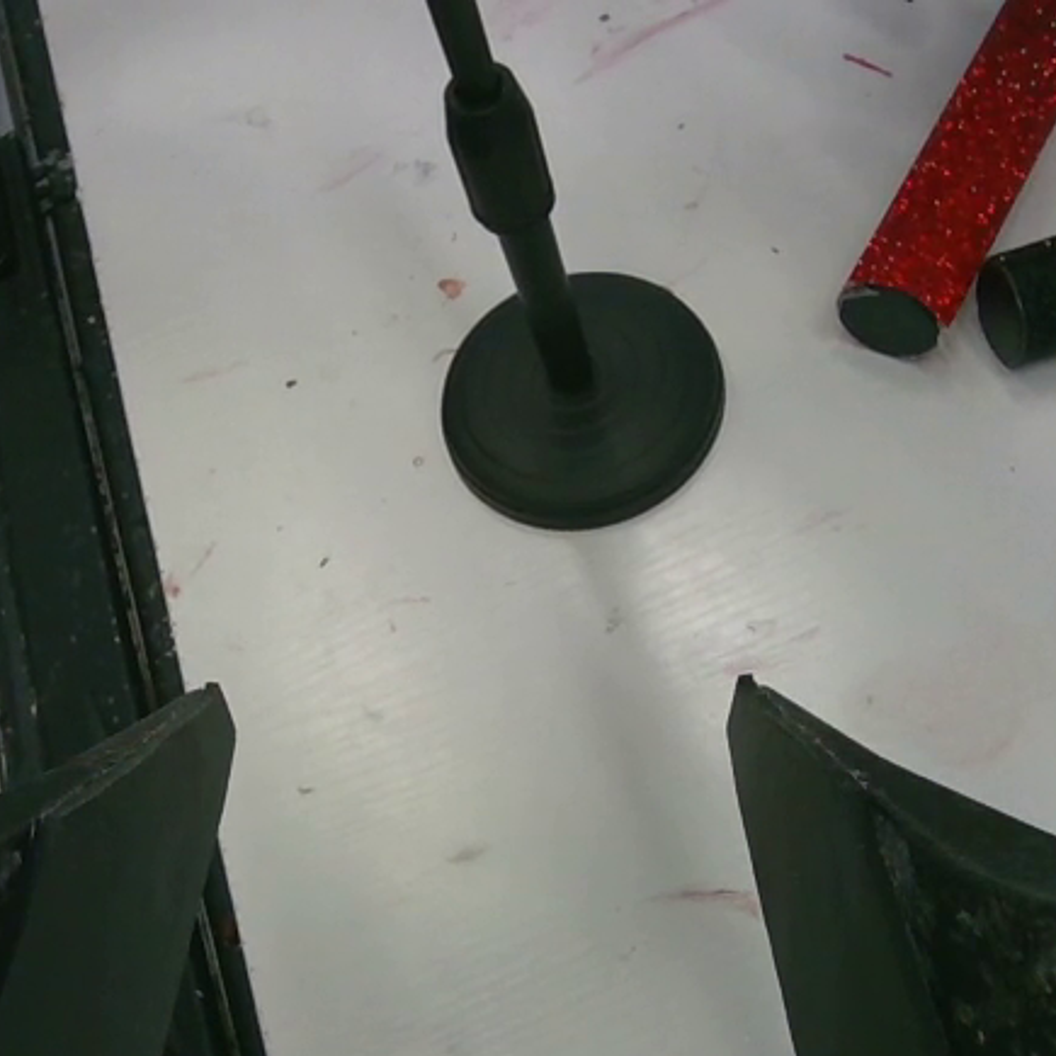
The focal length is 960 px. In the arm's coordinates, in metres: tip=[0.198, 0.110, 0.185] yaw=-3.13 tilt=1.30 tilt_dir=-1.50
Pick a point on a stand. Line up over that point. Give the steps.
Stand: at (583, 411)
Spot straight below the gripper: (618, 866)
Gap right in the image ≈ -0.003 m
Gap up in the image ≈ 0.163 m
Image right, in the arm's axes = (cos(yaw), sin(yaw)) = (cos(-3.13), sin(-3.13)) = (-1.000, -0.012)
Image up, in the arm's axes = (-sin(yaw), cos(yaw)) = (0.012, -1.000)
Move = gap right × image right + gap up × image up = -0.003 × (-1.000, -0.012) + 0.163 × (0.012, -1.000) = (0.005, -0.163) m
New position = tip + move = (0.198, 0.110) + (0.005, -0.163) = (0.203, -0.053) m
Length of the move = √(0.005² + (-0.163)²) = 0.163 m
Already lined up (within 0.02 m)? 0.163 ≥ 0.02, so no
